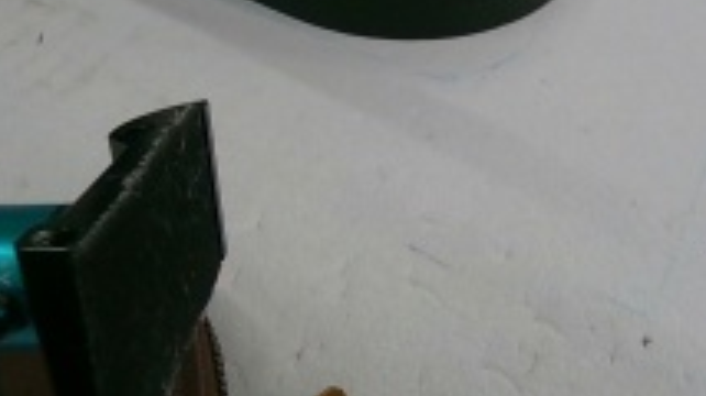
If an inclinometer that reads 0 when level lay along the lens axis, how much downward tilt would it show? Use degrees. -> ~51 deg.
